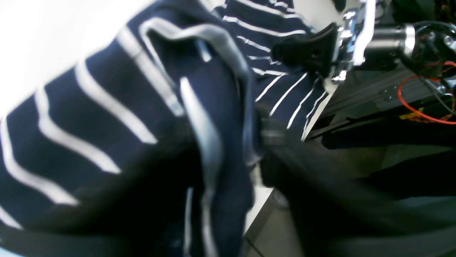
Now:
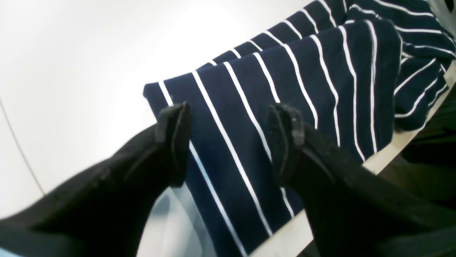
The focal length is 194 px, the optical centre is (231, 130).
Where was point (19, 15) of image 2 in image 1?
out of view
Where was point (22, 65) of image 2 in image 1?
out of view
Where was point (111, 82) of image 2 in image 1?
out of view
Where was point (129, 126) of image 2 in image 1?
out of view
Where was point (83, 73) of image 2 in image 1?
out of view
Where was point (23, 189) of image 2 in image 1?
out of view
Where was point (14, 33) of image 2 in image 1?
out of view
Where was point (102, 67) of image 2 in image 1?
out of view
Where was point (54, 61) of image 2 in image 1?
out of view
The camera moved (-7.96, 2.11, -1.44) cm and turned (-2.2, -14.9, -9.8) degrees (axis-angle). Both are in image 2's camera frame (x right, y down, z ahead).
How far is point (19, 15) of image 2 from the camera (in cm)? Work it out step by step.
In image 1: out of view, so can't triangulate
Depth ≈ 16.8 cm
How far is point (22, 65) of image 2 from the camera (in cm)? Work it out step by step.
In image 1: out of view, so can't triangulate
Depth ≈ 16.2 cm
